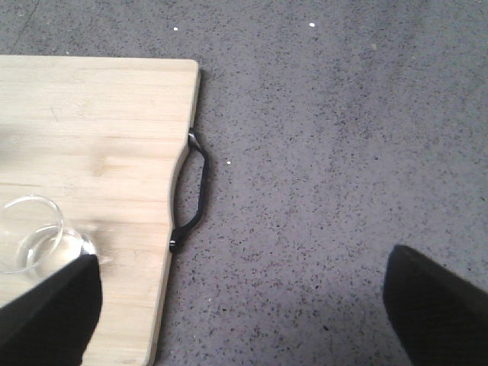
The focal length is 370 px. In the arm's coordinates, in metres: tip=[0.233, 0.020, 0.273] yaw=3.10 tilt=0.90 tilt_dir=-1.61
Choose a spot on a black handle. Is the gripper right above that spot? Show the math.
Black handle: pixel (180, 232)
Where the gripper would land: (249, 344)
Gap right in the picture ≈ -0.050 m
Gap up in the picture ≈ 0.078 m
Picture right, in the arm's axes = (cos(yaw), sin(yaw)) = (cos(3.10), sin(3.10)) = (-0.999, 0.042)
Picture up, in the arm's axes = (-sin(yaw), cos(yaw)) = (-0.042, -0.999)
Move = gap right × picture right + gap up × picture up = -0.050 × (-0.999, 0.042) + 0.078 × (-0.042, -0.999) = (0.047, -0.080) m
Target = tip + move = (0.233, 0.020) + (0.047, -0.080) = (0.280, -0.060) m
Distance to move = √(0.047² + (-0.080)²) = 0.093 m
Lined up (within 0.02 m)? 0.093 ≥ 0.02, so no
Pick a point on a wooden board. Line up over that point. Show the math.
Wooden board: pixel (94, 127)
Where the gripper would land: (249, 344)
Gap right in the picture ≈ -0.132 m
Gap up in the picture ≈ 0.178 m
Picture right, in the arm's axes = (cos(yaw), sin(yaw)) = (cos(3.10), sin(3.10)) = (-0.999, 0.042)
Picture up, in the arm's axes = (-sin(yaw), cos(yaw)) = (-0.042, -0.999)
Move = gap right × picture right + gap up × picture up = -0.132 × (-0.999, 0.042) + 0.178 × (-0.042, -0.999) = (0.124, -0.183) m
Target = tip + move = (0.233, 0.020) + (0.124, -0.183) = (0.357, -0.163) m
Distance to move = √(0.124² + (-0.183)²) = 0.221 m
Lined up before moving (within 0.02 m)? 0.221 ≥ 0.02, so no
